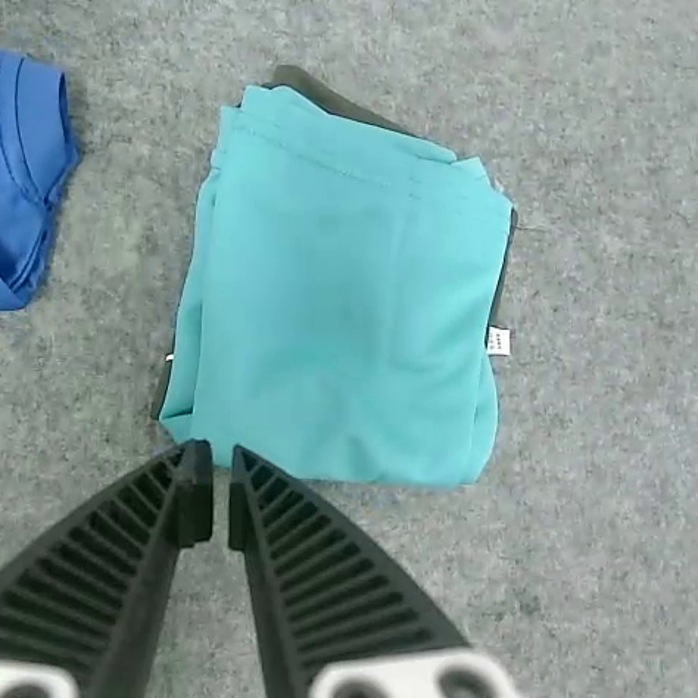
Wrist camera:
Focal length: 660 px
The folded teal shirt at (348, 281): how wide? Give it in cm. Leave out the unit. 14
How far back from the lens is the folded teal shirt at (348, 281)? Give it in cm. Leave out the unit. 30
